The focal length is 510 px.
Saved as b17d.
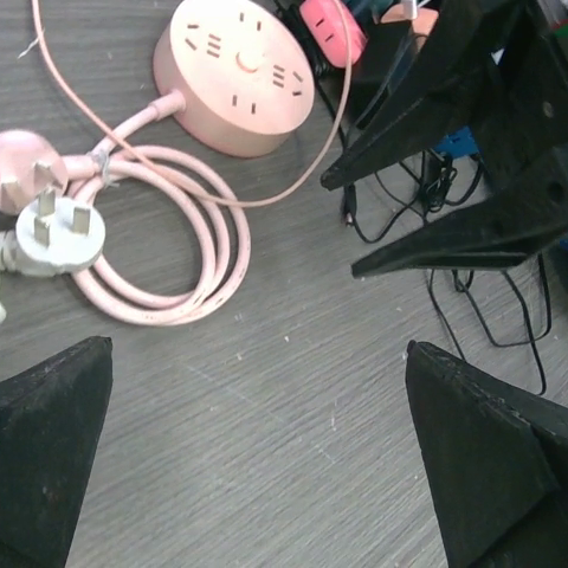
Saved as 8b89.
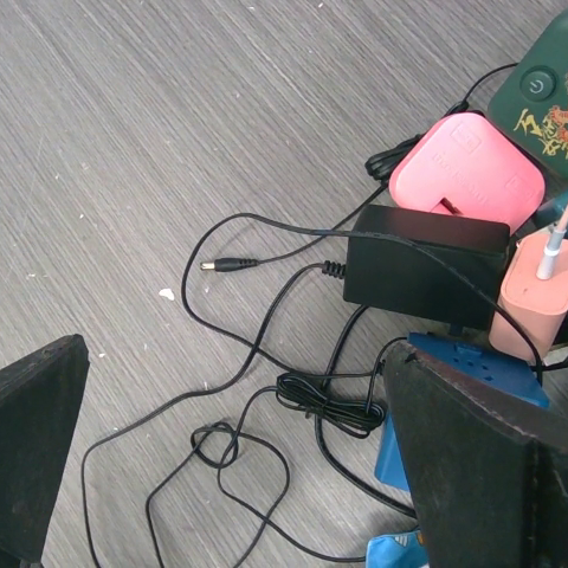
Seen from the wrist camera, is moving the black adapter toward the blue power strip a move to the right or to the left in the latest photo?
Right

